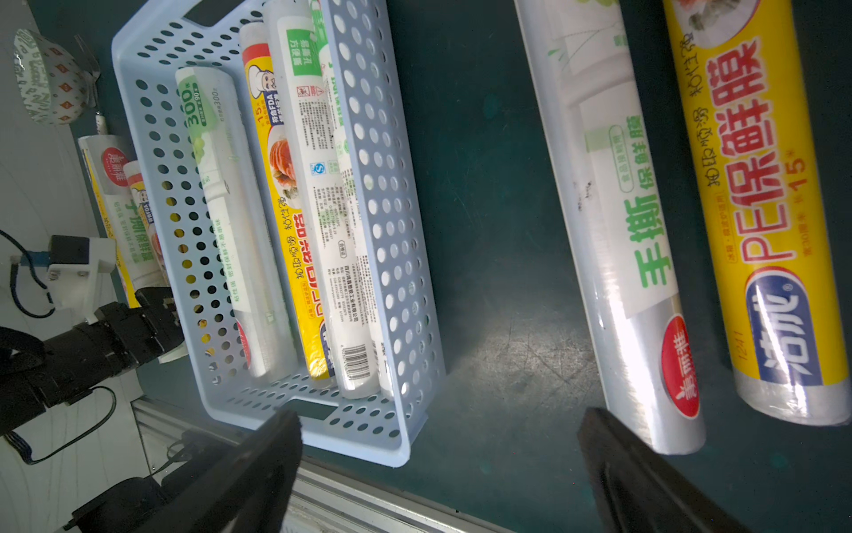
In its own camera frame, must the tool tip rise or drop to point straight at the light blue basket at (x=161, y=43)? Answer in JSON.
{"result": "up"}
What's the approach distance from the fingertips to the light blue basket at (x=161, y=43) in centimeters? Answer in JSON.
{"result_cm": 25}
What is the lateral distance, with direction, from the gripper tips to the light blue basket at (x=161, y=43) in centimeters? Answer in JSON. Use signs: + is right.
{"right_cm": -25}
